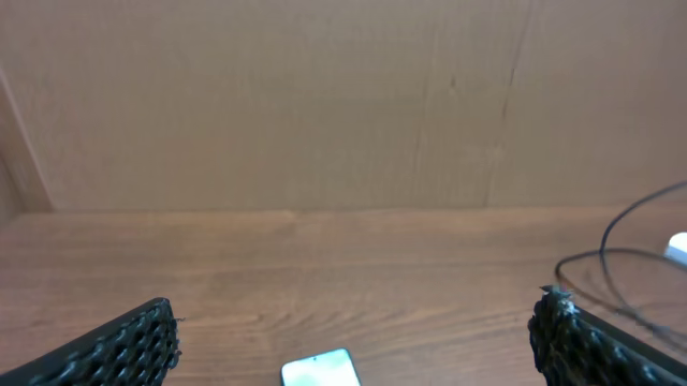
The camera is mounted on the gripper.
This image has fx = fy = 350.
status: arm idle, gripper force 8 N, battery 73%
Q1. What's the depth to the brown cardboard wall located at (321, 97), in centimetres? Tell me briefly.
A1. It's 57.3 centimetres away.

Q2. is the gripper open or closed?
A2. open

Q3. In this picture, how far from the camera is point (361, 165), in centimetres? Tell me briefly.
A3. Somewhere near 63.1 centimetres.

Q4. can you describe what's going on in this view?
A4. a gripper's two dark, textured fingers are over a brown wood-look surface, with a plain tan panel behind it. there's a pale, bright object with a dark edge near the bottom, partly cut off by the frame. off to the right there's a dark cord and a bit of something white.

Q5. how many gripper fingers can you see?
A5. two

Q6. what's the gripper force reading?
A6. 8 N

